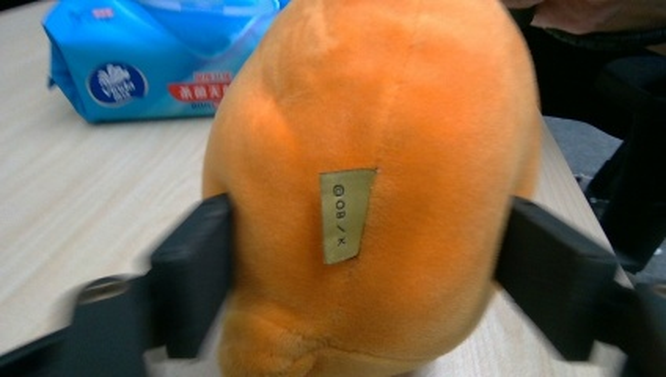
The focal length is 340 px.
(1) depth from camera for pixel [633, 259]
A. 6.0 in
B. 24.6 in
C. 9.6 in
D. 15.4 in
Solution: D
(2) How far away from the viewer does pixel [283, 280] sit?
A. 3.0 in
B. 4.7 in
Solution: A
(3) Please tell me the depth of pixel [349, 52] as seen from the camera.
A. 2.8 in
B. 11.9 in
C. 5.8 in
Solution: A
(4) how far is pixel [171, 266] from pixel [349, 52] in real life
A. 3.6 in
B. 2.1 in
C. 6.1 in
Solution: B
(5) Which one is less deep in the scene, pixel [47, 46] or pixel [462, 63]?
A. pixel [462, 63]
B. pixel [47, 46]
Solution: A
